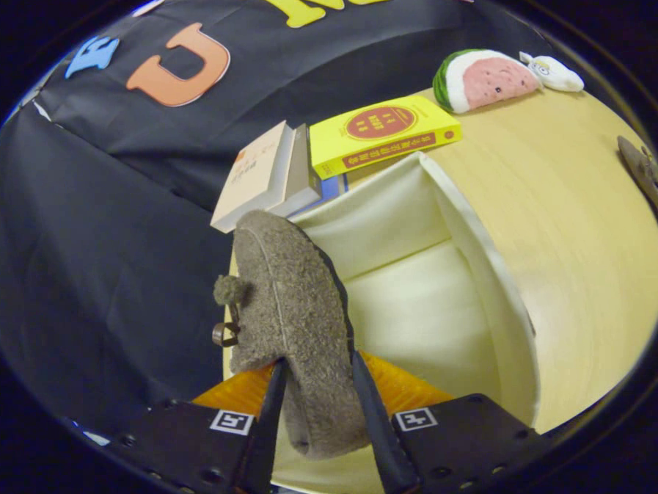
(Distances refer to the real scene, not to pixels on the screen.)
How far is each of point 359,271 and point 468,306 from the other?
143 mm

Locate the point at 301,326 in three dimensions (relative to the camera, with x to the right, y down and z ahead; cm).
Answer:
(-1.6, 5.3, 13.1)

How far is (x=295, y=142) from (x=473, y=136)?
0.369m

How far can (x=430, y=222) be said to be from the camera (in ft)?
0.731

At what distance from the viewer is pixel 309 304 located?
142mm

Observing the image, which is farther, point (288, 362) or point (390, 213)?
point (390, 213)

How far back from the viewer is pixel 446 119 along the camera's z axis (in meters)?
0.317

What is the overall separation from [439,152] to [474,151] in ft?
0.221

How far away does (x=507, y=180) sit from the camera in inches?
10.11

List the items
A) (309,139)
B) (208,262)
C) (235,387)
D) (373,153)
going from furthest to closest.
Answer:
1. (208,262)
2. (309,139)
3. (373,153)
4. (235,387)

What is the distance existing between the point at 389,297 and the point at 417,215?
128mm

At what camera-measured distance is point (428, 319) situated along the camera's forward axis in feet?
0.795

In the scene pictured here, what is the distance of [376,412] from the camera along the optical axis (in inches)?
2.81

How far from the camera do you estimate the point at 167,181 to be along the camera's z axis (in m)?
0.750

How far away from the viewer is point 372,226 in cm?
21.7

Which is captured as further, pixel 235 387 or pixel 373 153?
pixel 373 153

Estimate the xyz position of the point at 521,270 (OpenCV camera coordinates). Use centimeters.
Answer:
(22.6, 3.1, 20.5)

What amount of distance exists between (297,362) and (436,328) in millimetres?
184

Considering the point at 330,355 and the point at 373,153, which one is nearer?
the point at 330,355

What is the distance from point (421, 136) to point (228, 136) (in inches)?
24.24

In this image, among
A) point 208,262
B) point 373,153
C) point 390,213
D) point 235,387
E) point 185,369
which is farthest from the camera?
point 208,262

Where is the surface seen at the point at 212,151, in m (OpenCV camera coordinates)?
(-0.403, -0.382, 0.686)

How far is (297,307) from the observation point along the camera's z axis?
13.7 cm
